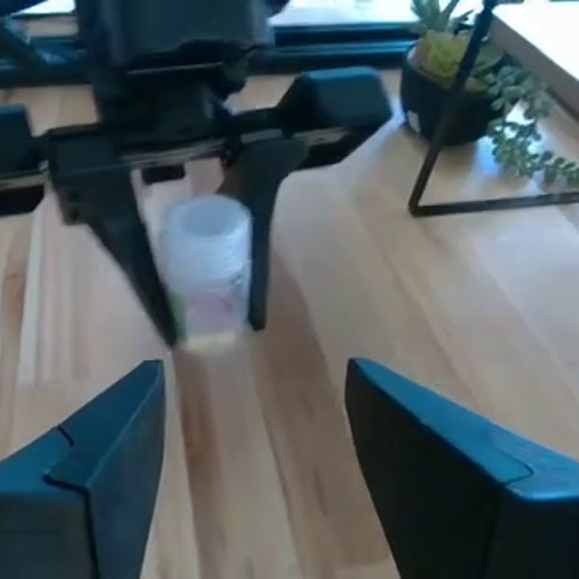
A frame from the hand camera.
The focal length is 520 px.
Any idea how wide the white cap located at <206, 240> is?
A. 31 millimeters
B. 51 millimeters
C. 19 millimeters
A.

